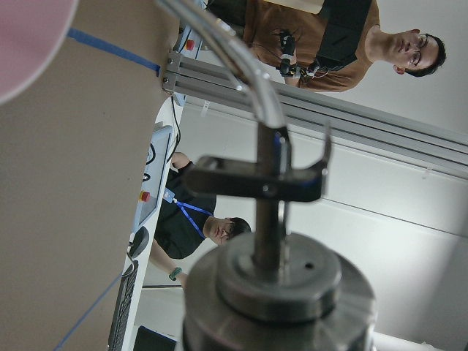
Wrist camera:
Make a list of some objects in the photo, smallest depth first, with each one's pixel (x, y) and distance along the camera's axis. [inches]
1. red emergency stop button: [145, 196], 36.1 in
2. black keyboard: [118, 325], 44.3 in

